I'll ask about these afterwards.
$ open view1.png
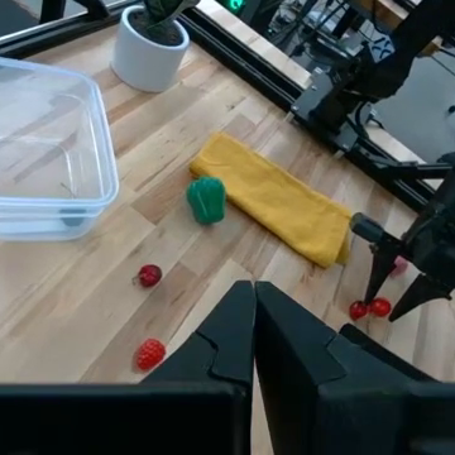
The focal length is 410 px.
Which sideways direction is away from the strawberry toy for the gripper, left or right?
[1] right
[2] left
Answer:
1
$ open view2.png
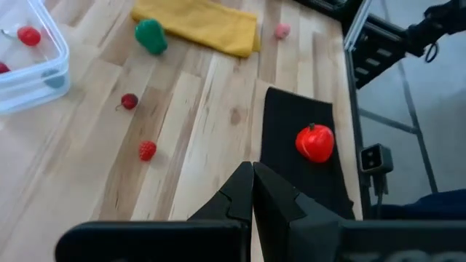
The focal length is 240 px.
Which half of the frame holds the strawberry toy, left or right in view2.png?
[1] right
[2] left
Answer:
2
